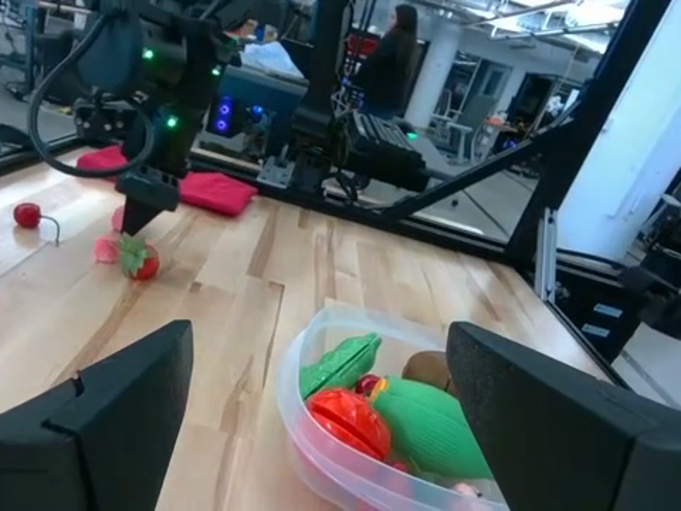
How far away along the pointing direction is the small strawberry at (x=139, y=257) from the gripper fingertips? 12.8 in
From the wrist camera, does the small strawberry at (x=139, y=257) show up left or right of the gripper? left
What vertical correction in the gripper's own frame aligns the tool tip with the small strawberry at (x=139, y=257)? 3.7 in down
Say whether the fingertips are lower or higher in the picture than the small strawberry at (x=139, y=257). lower
